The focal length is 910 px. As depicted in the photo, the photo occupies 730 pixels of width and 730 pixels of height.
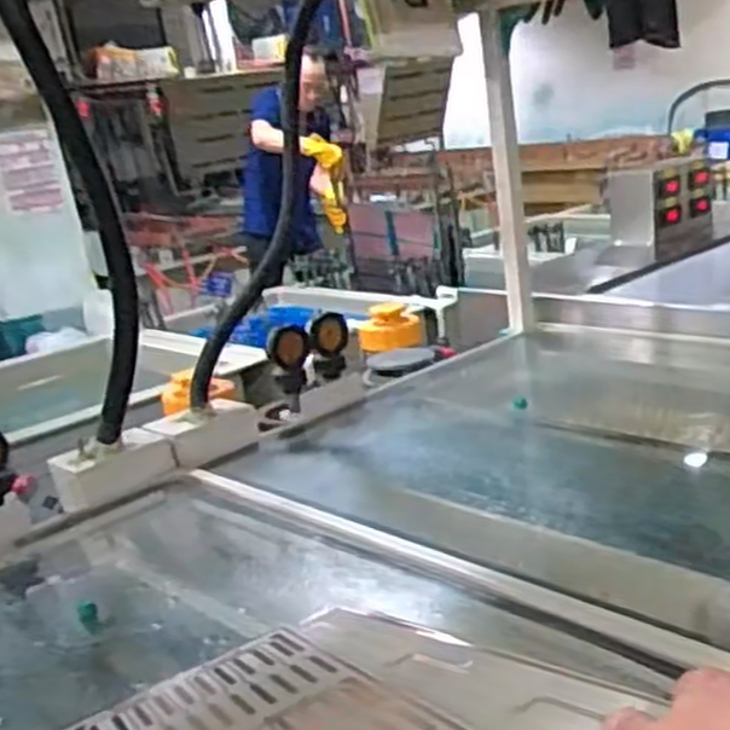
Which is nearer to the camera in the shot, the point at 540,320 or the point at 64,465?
the point at 64,465

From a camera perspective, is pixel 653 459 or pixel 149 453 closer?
pixel 653 459

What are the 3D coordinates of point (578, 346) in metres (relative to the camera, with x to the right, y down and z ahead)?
(0.473, -0.039, 2.005)

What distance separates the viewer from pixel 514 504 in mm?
1201

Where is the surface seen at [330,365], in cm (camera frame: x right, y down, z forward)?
(-6.0, 0.6, 171.0)

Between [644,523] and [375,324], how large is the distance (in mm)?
1144

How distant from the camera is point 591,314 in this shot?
1.980m

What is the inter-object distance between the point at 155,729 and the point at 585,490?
64.4cm

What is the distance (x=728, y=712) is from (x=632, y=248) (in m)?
2.133

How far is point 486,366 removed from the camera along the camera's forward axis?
6.100 feet

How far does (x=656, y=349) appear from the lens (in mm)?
1917

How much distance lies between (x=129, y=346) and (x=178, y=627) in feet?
1.755

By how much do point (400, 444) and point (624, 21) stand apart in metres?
1.143

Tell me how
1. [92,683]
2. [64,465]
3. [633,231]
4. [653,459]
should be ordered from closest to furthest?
[92,683] → [653,459] → [64,465] → [633,231]

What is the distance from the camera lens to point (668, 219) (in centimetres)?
251.2

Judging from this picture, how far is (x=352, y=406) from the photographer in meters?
1.691

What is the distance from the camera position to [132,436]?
1458 mm

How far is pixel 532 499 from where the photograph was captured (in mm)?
1187

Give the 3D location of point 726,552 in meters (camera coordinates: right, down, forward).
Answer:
(0.402, 0.208, 0.968)

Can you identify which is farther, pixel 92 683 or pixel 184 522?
pixel 184 522

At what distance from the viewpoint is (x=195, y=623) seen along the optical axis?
3.244 feet

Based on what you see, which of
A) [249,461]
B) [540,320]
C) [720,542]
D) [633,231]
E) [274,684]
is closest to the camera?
[274,684]

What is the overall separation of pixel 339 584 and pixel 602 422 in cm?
84.5
